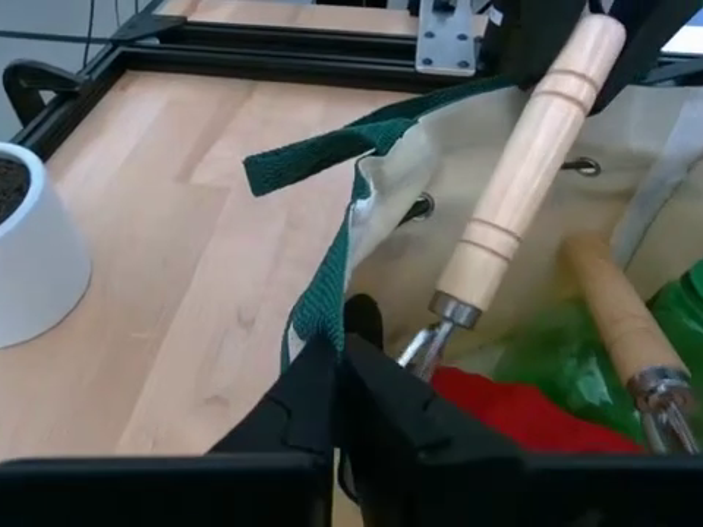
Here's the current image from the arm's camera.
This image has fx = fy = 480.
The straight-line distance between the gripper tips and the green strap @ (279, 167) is 77 mm.
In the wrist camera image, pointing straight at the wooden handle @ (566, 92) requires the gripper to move up.
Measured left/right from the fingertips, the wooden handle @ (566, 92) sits 69 mm to the right.
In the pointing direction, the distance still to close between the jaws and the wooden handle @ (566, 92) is 46 mm.
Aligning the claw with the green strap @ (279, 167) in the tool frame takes 12 mm to the left and 32 mm up.
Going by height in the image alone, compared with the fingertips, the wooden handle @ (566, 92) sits higher.
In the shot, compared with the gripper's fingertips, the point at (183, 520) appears lower.
